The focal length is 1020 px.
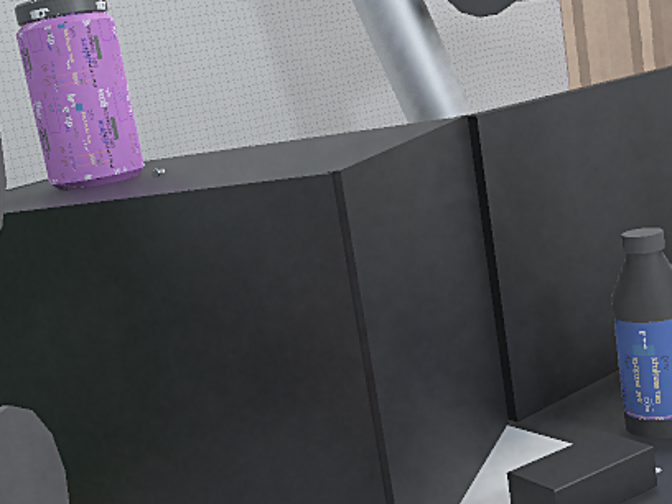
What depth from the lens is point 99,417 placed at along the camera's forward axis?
68.0 centimetres

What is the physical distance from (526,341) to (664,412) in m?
0.128

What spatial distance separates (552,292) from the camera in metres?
0.878

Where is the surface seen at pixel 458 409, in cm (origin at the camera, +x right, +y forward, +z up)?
(8.9, 74.1, -11.4)

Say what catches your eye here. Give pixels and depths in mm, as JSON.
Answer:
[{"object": "box", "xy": [582, 480], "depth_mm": 670}, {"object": "jar", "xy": [78, 89], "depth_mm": 740}, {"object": "bottle", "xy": [653, 340], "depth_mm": 772}]

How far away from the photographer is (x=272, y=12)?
1301mm

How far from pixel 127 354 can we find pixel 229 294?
0.092 m

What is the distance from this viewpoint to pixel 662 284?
769 mm

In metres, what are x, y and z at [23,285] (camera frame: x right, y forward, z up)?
(-0.209, 0.678, -0.023)

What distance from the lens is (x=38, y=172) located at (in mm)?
1131

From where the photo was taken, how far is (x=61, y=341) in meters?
0.677

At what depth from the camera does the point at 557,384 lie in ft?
2.913

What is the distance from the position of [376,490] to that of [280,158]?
0.242 m

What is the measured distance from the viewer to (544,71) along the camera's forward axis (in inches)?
62.91

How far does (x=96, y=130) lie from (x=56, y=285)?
137 mm
